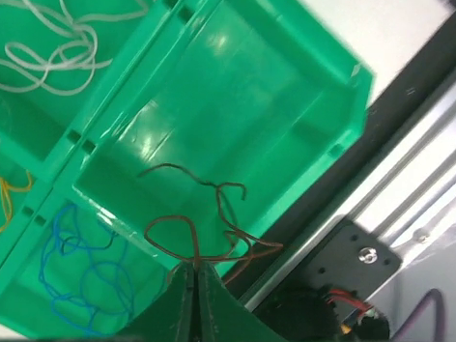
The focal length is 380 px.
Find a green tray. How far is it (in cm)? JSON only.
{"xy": [243, 94], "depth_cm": 27.9}
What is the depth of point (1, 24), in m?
0.26
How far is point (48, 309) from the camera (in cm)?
34.8
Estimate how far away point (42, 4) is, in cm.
25.4
